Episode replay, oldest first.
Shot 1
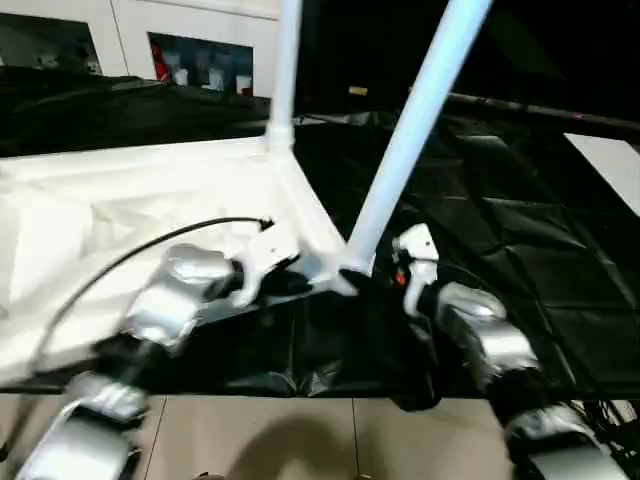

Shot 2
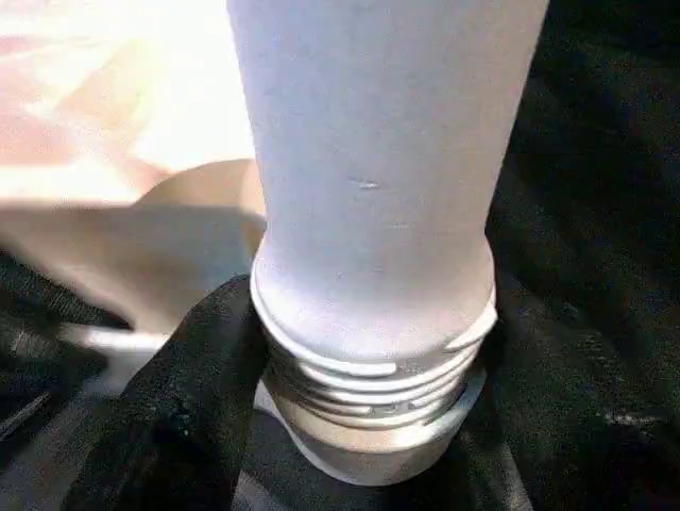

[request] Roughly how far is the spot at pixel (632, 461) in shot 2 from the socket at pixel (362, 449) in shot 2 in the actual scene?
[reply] 0.052 m
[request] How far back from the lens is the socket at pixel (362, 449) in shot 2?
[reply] 0.092 m
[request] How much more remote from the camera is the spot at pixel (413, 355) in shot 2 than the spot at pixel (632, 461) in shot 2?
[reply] 0.022 m
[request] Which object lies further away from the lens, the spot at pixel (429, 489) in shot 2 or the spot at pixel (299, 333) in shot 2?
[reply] the spot at pixel (429, 489) in shot 2
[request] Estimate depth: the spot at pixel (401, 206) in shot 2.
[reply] 0.062 m
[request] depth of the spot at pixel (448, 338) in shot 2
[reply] 0.081 m
